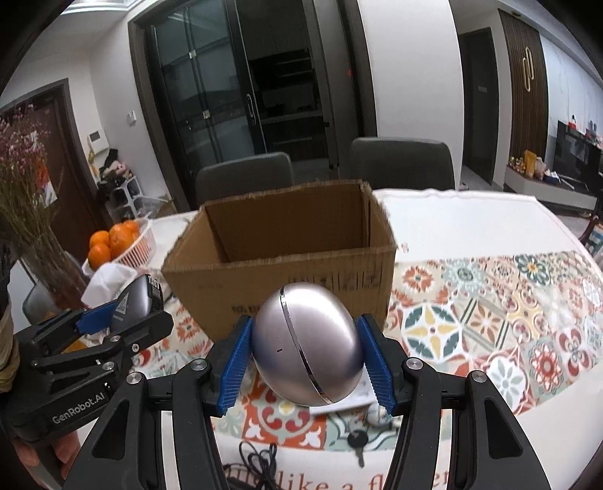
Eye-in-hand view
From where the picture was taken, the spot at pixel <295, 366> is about 0.09 m away.
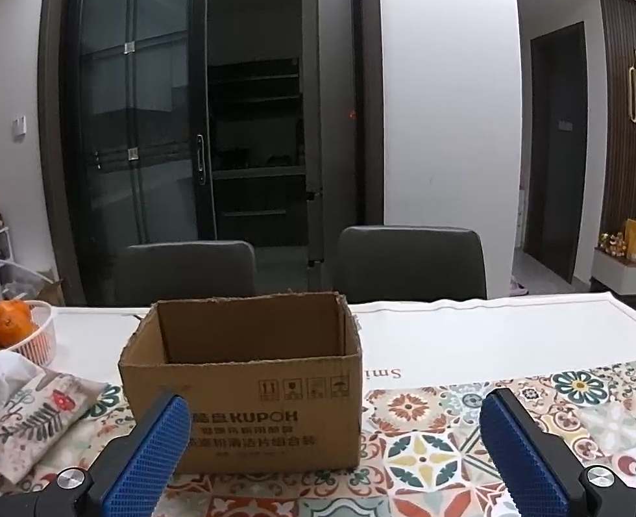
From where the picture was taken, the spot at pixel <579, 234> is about 2.62 m away.
